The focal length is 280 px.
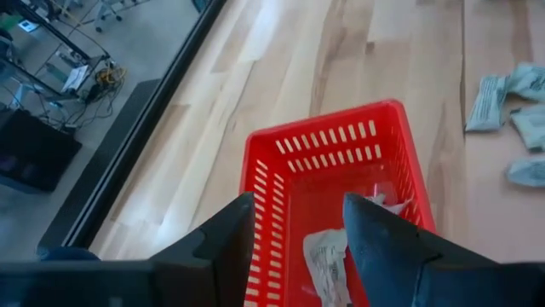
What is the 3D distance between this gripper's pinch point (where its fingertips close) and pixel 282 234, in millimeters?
111

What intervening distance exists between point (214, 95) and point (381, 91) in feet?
0.69

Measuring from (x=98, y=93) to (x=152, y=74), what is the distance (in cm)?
74.6

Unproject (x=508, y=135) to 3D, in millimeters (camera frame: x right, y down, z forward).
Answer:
(162, -15, 189)

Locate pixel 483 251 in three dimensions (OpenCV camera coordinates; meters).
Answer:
(0.124, 0.057, 0.163)

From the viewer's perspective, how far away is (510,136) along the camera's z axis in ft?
0.62

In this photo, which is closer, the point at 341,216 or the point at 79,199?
the point at 341,216

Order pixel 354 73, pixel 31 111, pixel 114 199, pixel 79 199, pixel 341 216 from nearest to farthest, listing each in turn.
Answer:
pixel 341 216, pixel 354 73, pixel 114 199, pixel 79 199, pixel 31 111

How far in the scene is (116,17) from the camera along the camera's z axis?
3.53 metres

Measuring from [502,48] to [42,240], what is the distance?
8.089 ft

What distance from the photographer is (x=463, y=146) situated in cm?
19.8

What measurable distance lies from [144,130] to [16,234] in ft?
8.06

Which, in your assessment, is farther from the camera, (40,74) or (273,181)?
(40,74)

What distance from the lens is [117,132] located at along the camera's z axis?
2.13 metres

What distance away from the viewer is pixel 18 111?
198.8 cm

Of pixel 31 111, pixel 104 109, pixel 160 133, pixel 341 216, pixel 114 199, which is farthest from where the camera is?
pixel 31 111

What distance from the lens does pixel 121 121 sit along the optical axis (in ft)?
7.23

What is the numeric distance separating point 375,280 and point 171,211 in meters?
0.25

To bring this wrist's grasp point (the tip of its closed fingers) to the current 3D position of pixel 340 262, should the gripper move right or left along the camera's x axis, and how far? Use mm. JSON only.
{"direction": "right", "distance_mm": 33}

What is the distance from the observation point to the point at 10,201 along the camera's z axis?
2301 millimetres

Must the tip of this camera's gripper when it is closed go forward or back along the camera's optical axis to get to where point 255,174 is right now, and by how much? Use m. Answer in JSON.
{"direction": "forward", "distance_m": 0.096}

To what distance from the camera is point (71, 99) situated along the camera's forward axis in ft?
9.02

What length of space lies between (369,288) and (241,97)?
0.933 feet

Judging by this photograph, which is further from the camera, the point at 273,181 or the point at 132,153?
the point at 132,153

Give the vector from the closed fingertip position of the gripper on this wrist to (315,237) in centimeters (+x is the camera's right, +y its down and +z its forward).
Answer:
(2.0, 4.1, 9.4)

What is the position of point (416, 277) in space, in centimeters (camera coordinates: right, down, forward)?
(3.1, 2.7, 6.1)

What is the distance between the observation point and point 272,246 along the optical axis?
20.0 centimetres
